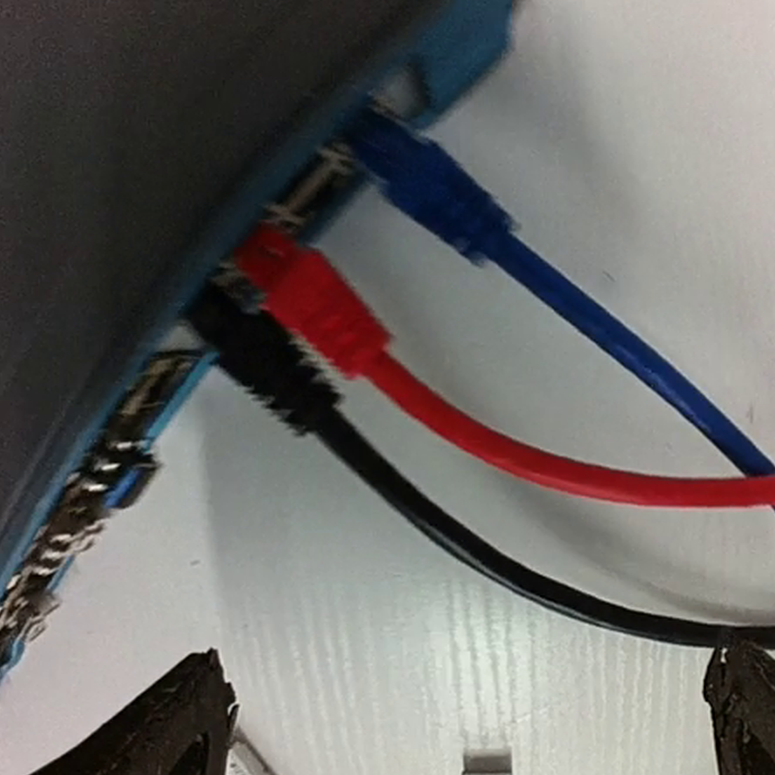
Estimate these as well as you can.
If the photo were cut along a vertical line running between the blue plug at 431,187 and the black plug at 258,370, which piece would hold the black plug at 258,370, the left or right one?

left

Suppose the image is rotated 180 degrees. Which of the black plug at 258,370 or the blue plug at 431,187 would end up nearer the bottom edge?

the blue plug

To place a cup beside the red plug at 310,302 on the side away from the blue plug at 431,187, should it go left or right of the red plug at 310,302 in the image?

left

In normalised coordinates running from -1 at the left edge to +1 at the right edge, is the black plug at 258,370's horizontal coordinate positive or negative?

negative

